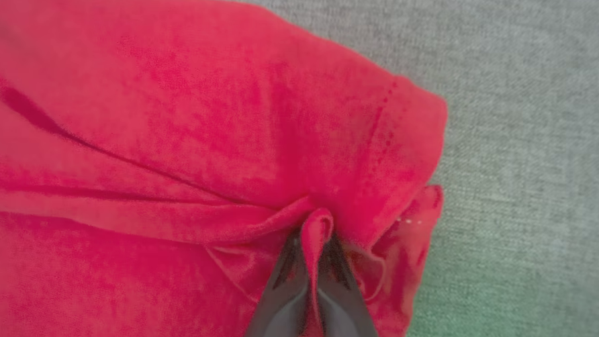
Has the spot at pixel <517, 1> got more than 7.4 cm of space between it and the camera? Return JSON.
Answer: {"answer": true}
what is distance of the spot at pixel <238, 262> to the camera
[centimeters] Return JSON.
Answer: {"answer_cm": 9.5}
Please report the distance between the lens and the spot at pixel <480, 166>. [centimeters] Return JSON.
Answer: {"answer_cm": 9.7}
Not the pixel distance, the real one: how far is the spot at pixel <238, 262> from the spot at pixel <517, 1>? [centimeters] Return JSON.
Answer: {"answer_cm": 11.7}
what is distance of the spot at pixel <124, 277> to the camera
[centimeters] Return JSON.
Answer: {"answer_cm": 9.9}
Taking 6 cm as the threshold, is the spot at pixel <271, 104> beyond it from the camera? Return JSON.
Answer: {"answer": true}
